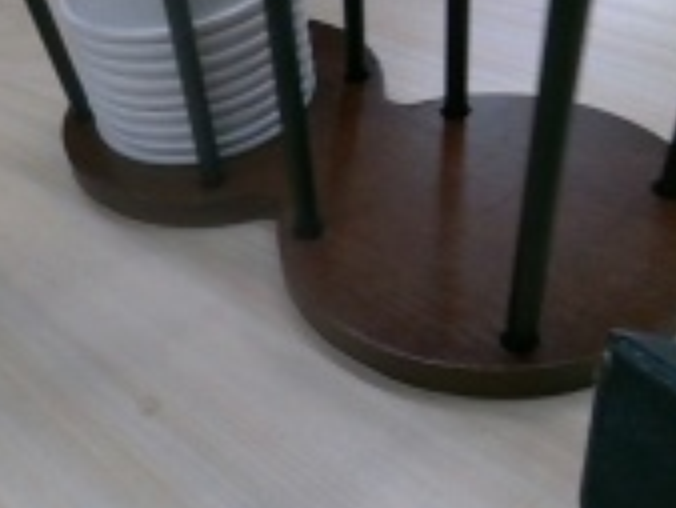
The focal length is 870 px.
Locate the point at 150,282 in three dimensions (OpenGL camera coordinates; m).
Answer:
(-0.054, -0.008, -0.244)

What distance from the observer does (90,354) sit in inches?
8.87

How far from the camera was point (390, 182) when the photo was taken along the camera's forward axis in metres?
0.249

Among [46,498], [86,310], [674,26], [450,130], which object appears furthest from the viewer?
[674,26]

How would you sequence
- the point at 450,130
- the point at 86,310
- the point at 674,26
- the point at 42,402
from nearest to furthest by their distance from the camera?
1. the point at 42,402
2. the point at 86,310
3. the point at 450,130
4. the point at 674,26

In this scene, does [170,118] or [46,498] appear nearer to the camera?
[46,498]

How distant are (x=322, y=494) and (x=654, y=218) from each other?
0.352ft

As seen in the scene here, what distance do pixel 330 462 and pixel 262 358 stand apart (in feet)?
0.118

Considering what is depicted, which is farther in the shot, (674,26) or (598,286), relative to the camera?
(674,26)

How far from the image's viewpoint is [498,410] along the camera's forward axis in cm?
20.4

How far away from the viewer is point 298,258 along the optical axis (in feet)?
0.757

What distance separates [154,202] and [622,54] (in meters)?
0.159

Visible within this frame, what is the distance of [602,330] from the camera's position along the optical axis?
205mm

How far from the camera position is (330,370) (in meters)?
0.216

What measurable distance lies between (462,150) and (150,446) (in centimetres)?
12.1

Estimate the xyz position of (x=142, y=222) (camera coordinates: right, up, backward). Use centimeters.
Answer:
(-6.0, 1.0, -26.4)

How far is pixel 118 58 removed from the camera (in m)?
0.242

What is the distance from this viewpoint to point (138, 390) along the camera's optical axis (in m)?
0.215

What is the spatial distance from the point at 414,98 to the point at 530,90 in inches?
1.40

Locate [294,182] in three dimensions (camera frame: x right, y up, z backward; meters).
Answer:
(-0.012, 0.018, -0.225)

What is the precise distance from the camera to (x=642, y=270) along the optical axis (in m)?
0.217

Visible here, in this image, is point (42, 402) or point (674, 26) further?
point (674, 26)

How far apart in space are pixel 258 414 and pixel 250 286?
0.145 ft
